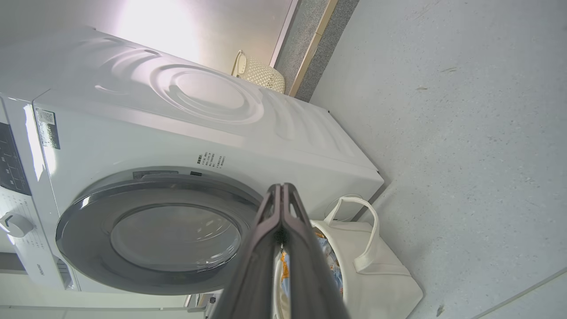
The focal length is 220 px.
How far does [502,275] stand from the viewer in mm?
332

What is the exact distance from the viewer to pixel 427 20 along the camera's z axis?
1.851 feet

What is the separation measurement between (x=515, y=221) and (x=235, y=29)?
127.9 cm

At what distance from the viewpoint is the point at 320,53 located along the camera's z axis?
97.5cm

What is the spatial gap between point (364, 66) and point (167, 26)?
95.1 cm

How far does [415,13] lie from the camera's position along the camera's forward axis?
606mm

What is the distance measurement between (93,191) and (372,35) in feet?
2.978

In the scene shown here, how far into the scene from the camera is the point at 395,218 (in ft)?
1.772

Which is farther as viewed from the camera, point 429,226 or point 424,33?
point 424,33

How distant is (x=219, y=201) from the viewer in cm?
43.8

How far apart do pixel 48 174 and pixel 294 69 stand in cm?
93.3

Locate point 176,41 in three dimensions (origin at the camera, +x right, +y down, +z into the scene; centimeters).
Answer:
(-52.6, -59.8, 109.3)

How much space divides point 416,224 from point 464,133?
21.9 cm

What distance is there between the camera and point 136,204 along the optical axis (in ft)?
1.342

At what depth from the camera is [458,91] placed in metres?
0.461

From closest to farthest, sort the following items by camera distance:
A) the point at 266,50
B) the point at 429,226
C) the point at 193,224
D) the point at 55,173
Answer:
the point at 55,173 < the point at 429,226 < the point at 193,224 < the point at 266,50

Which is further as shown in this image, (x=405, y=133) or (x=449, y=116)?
(x=405, y=133)

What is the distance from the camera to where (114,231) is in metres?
0.480

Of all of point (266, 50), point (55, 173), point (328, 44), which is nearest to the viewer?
point (55, 173)

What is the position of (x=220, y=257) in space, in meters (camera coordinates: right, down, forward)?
(-0.175, 0.288, 0.638)

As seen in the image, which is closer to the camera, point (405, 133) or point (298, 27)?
point (405, 133)

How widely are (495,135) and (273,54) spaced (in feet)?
3.628

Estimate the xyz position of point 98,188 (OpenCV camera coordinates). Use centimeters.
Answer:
(-31.5, 5.1, 37.2)
